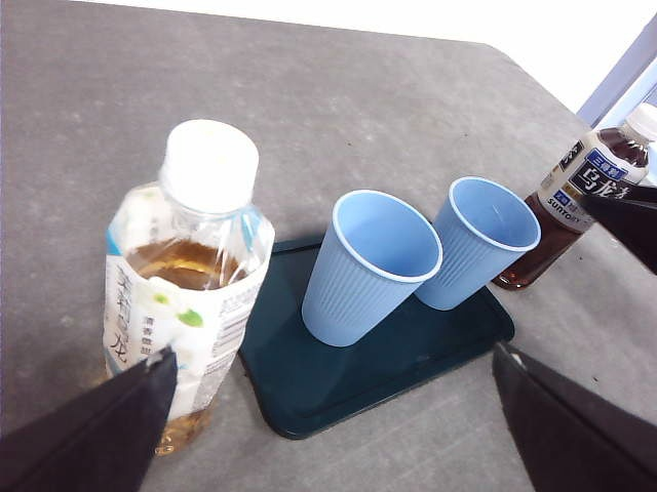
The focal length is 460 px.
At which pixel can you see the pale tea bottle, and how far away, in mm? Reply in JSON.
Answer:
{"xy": [190, 278], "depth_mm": 171}

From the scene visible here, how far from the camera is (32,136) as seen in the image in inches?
16.46

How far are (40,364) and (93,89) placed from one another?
0.312 metres

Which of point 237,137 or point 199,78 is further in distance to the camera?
point 199,78

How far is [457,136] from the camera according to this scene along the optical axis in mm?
699

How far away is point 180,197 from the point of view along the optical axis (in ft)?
0.526

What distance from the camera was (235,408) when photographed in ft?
1.050

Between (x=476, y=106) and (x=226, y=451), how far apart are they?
69.5cm

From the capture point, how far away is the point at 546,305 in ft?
1.679

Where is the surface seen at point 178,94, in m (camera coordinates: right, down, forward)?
(-0.179, -0.173, 0.531)

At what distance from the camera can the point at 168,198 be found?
0.163 metres

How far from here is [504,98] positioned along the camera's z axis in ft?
2.829

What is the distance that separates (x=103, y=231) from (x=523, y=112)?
0.744 metres

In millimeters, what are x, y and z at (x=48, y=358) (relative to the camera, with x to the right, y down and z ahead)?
(-185, 72, 301)

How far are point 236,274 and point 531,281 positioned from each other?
0.408m

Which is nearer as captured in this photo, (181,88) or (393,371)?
(393,371)

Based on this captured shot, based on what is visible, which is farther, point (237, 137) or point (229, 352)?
point (229, 352)

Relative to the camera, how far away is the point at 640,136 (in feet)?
1.203
